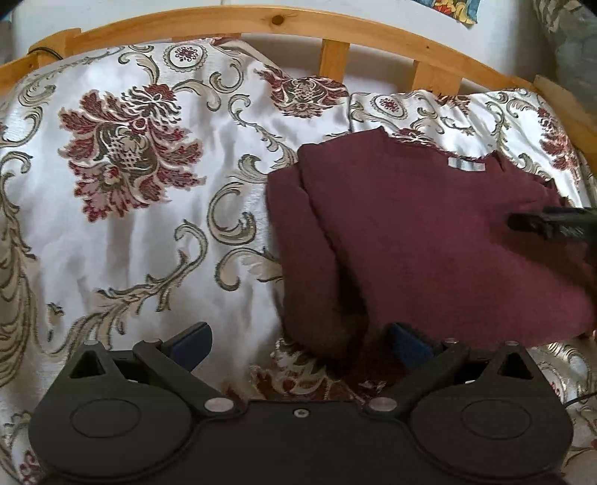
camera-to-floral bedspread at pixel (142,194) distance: 21 cm.
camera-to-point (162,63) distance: 26 cm.
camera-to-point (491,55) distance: 42 cm.
